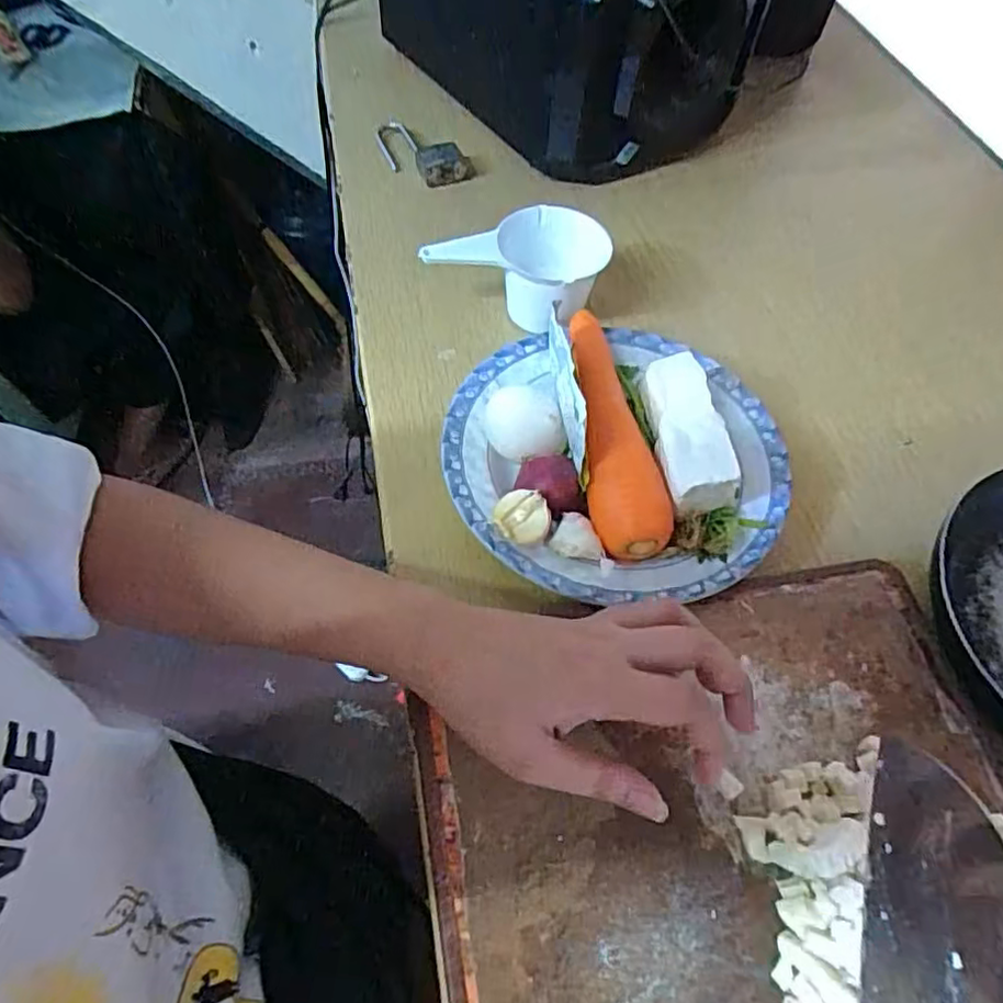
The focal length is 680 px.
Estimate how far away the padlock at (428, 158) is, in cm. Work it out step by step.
Edges: (375, 136), (475, 173)
Physical span ≈ 10.2 cm
Span in pixels = √((475 - 375)² + (173 - 136)²) = 107 px
Distance = focal length · physical span / span in pixels = 680 · 10.2 / 107 = 64.8 cm
